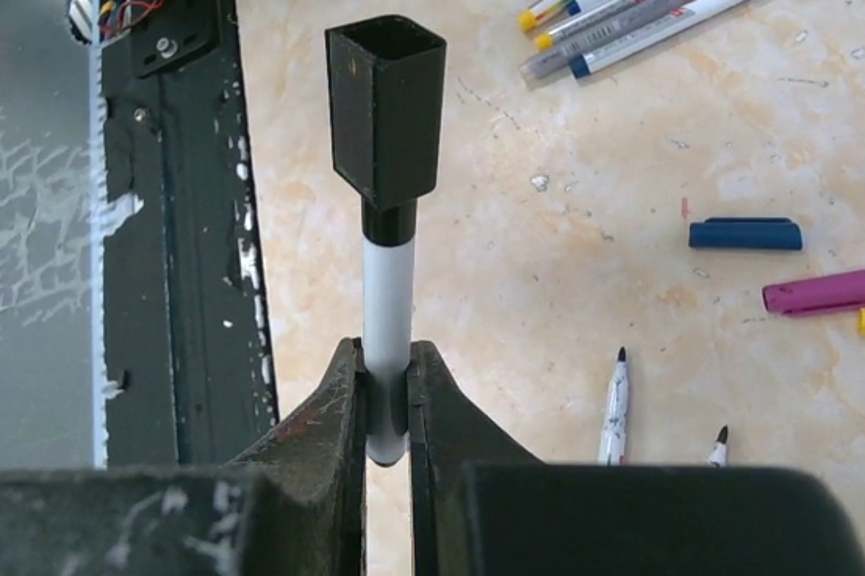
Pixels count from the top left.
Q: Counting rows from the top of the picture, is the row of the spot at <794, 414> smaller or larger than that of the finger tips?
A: Larger.
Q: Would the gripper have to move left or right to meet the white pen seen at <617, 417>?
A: Right.
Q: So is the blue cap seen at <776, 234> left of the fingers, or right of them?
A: Right.
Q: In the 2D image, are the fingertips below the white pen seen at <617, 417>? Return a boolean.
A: False.
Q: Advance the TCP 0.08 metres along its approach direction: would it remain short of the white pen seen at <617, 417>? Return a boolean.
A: False
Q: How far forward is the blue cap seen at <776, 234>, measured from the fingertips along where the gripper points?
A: 0.088 metres.
